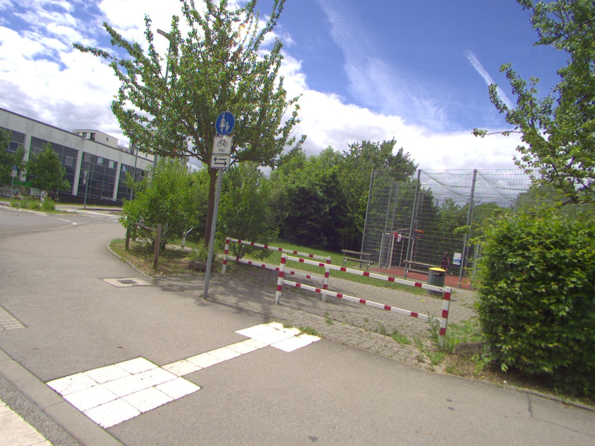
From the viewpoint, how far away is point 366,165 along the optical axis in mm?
30892

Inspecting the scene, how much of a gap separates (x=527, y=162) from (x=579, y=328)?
3568mm

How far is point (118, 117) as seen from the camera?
9.72 m

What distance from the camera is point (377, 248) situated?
25684mm

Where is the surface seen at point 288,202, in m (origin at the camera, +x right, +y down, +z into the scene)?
(-0.77, -1.55, 29.21)

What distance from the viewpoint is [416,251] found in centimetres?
2561

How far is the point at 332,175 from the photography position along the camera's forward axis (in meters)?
29.2

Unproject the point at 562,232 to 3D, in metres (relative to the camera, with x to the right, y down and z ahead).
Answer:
(3.03, 0.11, 4.30)

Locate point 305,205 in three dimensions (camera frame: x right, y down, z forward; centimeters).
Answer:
(67, -139, 3009)

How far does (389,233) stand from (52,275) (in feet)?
72.3

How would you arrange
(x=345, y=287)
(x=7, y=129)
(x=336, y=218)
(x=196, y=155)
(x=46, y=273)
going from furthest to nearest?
(x=7, y=129)
(x=336, y=218)
(x=345, y=287)
(x=196, y=155)
(x=46, y=273)

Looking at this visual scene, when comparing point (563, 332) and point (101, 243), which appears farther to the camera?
point (101, 243)

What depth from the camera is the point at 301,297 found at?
305 inches

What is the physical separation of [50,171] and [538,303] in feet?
166

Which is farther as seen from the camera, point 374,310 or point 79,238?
point 79,238

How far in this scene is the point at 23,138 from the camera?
4519 centimetres

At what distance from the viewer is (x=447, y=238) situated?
28410mm

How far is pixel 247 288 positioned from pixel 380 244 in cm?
1944

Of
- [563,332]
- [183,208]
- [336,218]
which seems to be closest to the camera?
[563,332]

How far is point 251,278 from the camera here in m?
9.26

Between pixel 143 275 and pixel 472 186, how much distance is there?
16.5m

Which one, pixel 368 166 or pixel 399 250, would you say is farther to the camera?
pixel 368 166

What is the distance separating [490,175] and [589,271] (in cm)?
1380
